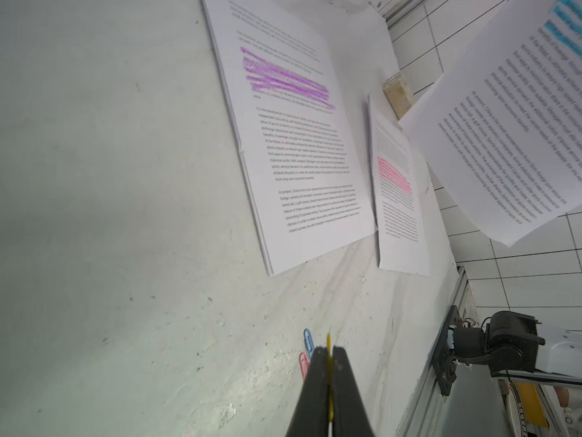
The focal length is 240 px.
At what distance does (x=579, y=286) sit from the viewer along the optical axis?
1.609 ft

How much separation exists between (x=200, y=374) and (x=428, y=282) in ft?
1.519

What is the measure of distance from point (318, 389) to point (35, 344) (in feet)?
0.457

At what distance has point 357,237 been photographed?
13.13 inches

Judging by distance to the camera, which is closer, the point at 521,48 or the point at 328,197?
the point at 521,48

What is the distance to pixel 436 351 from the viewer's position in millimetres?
423

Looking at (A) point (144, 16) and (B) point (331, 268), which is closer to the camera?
(A) point (144, 16)

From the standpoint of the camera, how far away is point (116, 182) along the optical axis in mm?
167

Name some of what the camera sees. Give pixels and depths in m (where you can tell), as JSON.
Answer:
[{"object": "blue paperclip", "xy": [307, 339], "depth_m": 0.238}, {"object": "gold paperclip", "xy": [329, 341]}]

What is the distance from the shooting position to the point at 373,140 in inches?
16.92

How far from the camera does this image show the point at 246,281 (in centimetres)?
21.0

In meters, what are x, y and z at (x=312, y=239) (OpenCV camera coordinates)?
(0.026, 0.022, 0.273)

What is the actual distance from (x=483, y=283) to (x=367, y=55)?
0.649m

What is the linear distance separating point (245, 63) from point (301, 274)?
0.211 meters

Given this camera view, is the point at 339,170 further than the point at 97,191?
Yes

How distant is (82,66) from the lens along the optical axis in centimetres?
17.0

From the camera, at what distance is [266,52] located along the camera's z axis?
0.287 meters

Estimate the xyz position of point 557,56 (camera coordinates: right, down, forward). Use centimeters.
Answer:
(18.5, -10.6, 14.5)
